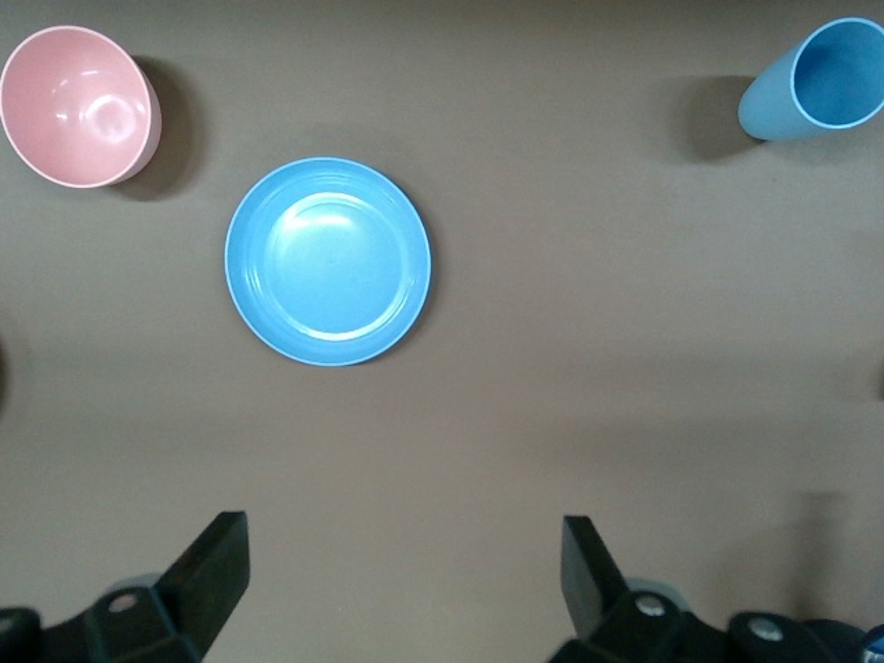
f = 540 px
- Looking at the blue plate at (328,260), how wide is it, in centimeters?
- 20.2 cm
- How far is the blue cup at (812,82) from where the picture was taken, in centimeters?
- 46.7 cm
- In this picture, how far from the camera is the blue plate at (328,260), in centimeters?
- 53.1 cm
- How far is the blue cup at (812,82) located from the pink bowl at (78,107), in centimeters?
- 67.4 cm
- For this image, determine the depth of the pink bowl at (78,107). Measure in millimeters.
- 503 mm
